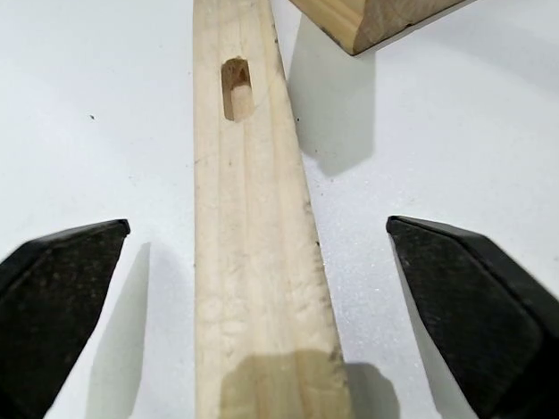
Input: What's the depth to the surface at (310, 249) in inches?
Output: 2.9 inches
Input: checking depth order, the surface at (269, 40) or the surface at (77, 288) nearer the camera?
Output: The surface at (77, 288)
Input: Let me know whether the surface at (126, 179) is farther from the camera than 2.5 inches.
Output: Yes
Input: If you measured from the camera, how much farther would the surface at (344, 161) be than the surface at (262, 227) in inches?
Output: 1.4 inches
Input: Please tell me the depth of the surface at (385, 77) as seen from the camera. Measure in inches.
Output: 5.1 inches
